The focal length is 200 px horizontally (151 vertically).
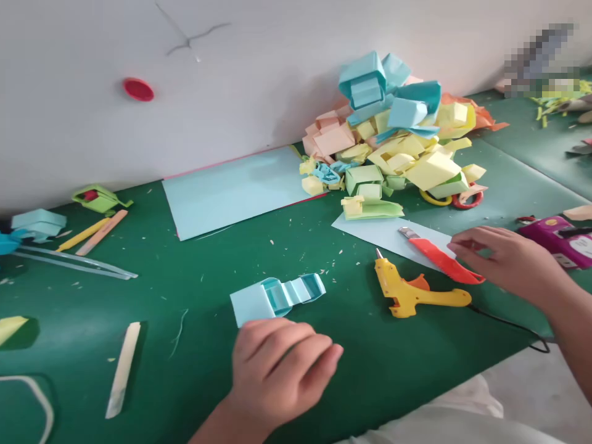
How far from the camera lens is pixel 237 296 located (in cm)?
25.3

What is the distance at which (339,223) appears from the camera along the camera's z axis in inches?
13.97

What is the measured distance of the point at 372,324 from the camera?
260 mm

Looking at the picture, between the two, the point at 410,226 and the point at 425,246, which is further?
the point at 410,226

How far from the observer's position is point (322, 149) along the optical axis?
0.369 metres

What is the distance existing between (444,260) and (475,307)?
86 mm

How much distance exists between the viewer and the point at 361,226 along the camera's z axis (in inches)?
13.63

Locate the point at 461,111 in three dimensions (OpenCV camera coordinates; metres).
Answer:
(0.293, -0.260, 0.324)

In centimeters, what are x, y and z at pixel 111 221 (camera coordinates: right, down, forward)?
(-35.3, -0.2, 41.8)

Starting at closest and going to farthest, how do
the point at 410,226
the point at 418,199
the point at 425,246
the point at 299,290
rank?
the point at 299,290 → the point at 425,246 → the point at 410,226 → the point at 418,199

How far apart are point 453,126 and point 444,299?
1.231ft

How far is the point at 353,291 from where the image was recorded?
11.35 inches

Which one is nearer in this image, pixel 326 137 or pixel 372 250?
pixel 372 250

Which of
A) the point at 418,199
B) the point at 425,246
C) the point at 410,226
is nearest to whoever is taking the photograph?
the point at 425,246

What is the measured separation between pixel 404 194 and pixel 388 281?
0.232m

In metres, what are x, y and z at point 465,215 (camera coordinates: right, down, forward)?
(0.313, -0.017, 0.335)

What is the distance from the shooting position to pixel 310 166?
1.306 ft

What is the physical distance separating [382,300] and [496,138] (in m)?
0.575

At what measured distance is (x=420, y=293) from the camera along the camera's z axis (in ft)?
0.837

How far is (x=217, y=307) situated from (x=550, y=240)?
0.531 meters

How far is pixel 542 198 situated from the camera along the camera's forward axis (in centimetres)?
34.0

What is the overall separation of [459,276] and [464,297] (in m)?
0.040
